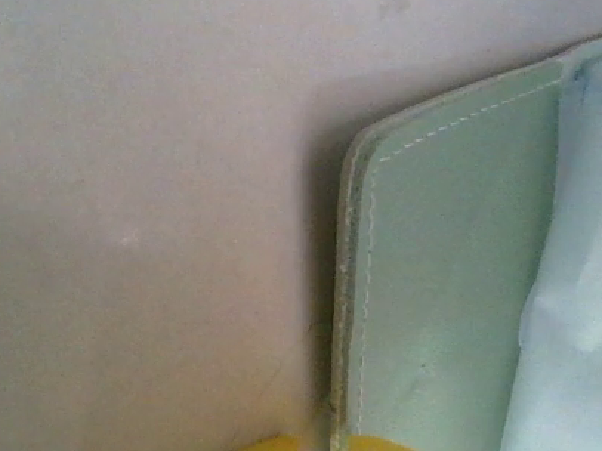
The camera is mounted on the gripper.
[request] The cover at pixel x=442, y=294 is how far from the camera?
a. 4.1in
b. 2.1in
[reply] a
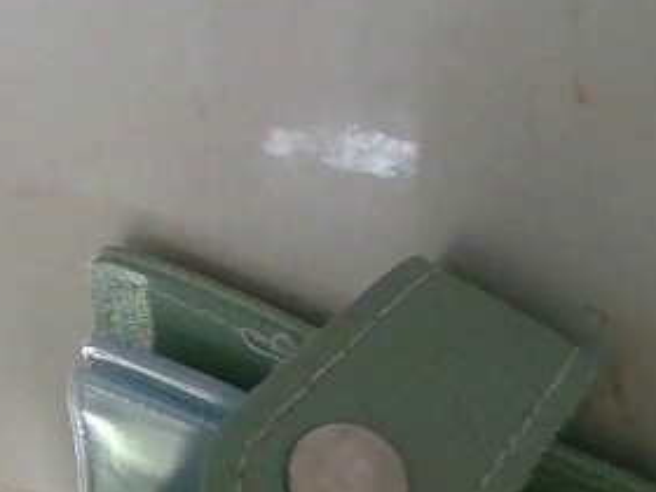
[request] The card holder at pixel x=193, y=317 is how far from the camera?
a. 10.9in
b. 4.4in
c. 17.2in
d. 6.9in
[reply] b
